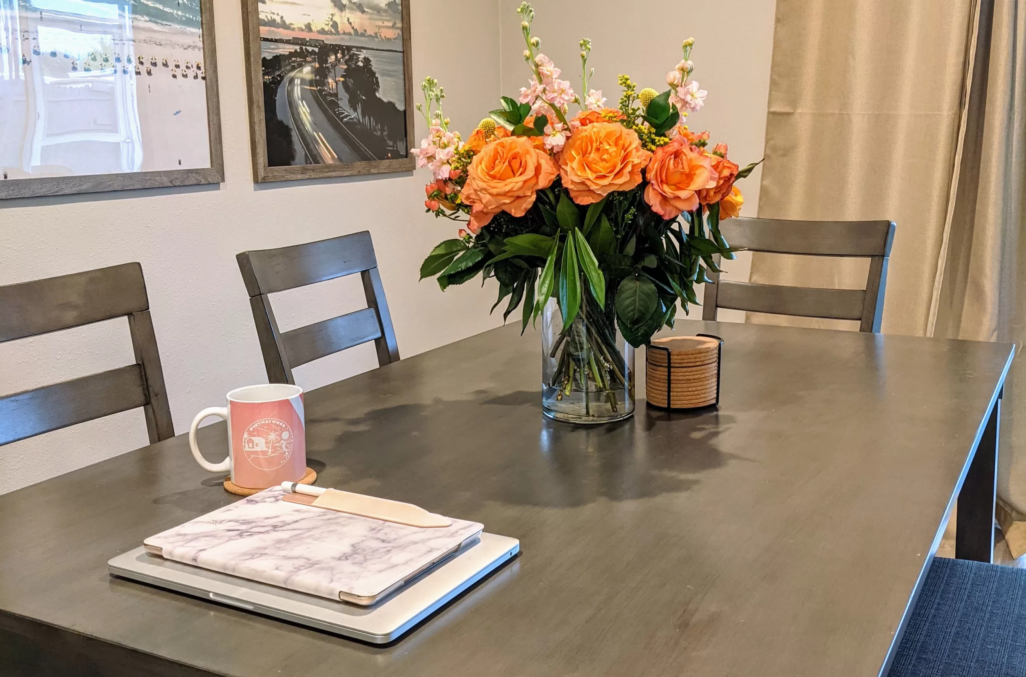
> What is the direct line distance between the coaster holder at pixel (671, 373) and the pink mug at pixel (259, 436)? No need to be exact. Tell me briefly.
Around 0.5 m.
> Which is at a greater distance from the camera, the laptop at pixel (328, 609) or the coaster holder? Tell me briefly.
The coaster holder is farther.
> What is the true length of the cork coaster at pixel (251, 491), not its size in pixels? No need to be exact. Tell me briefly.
Estimated 0.1 m.
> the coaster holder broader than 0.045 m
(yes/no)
yes
